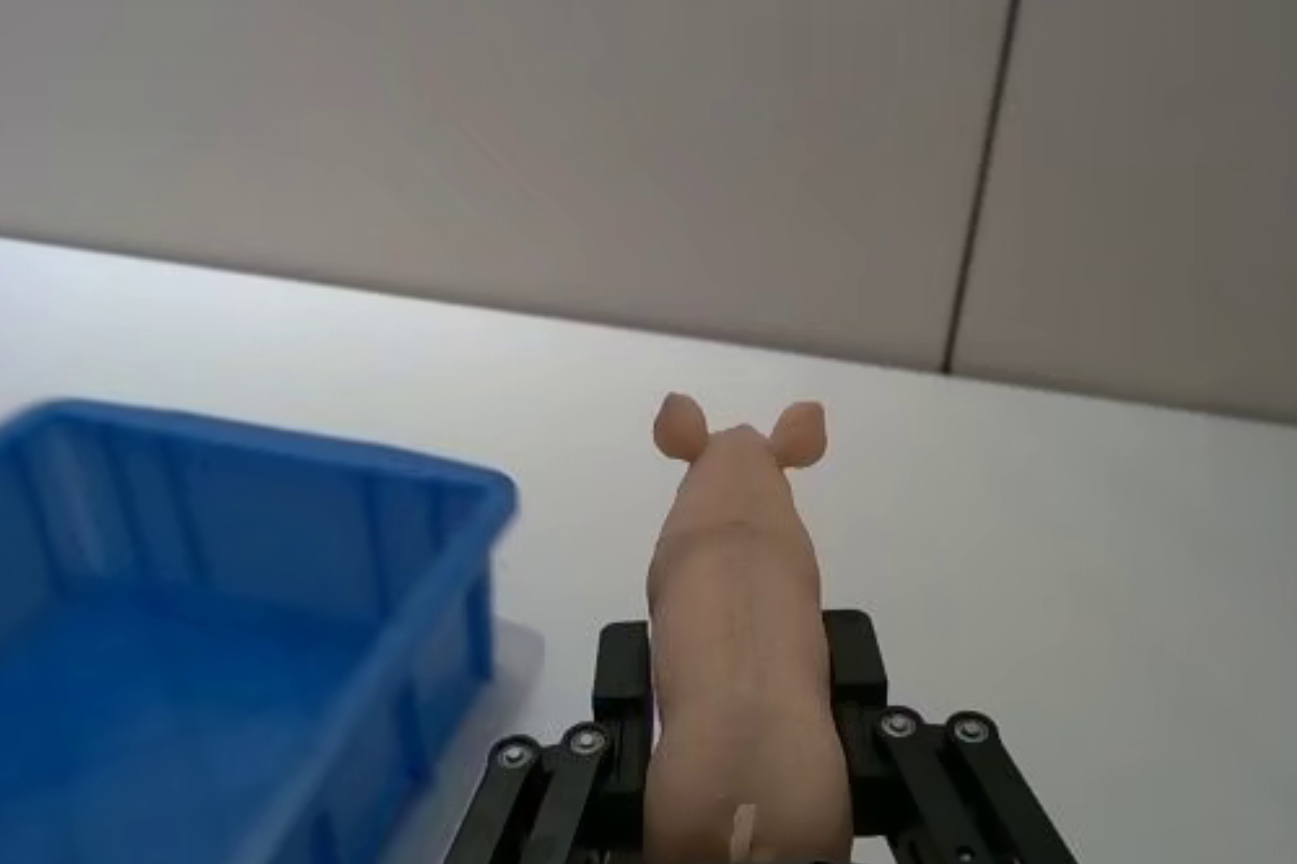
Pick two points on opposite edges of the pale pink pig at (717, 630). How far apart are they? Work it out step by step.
Actual span ~ 2.6 cm
Edge pixels: (652, 630), (821, 630)
Apparent span = 821 - 652 = 169 px
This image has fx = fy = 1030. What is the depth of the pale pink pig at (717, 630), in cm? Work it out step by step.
Depth = focal length * actual span / apparent span = 1030 * 2.6 / 169 = 15.8 cm
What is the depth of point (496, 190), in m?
0.568
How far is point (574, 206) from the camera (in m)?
0.563
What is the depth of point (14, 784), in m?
0.298
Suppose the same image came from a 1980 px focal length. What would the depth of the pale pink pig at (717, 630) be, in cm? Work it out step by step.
Depth = focal length * actual span / apparent span = 1980 * 2.6 / 169 = 30.5 cm
